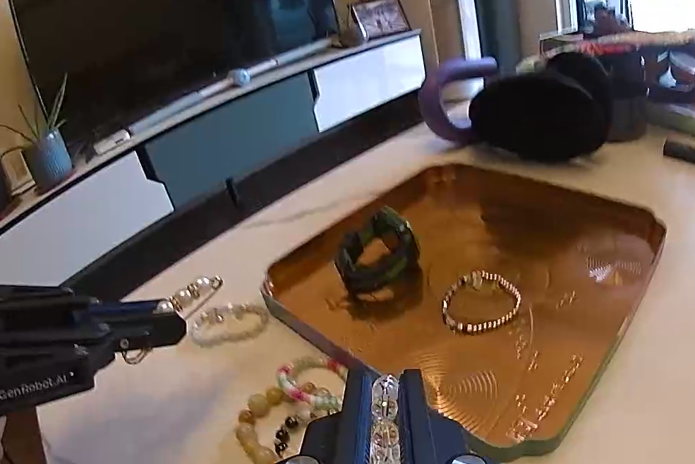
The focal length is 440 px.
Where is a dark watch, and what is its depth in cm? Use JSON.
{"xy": [388, 226], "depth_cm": 33.1}
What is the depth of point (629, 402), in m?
0.209
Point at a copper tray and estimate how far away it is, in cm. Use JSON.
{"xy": [581, 255], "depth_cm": 31.4}
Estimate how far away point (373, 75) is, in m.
1.491
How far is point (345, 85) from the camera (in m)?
1.416
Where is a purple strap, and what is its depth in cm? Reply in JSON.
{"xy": [455, 70], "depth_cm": 48.3}
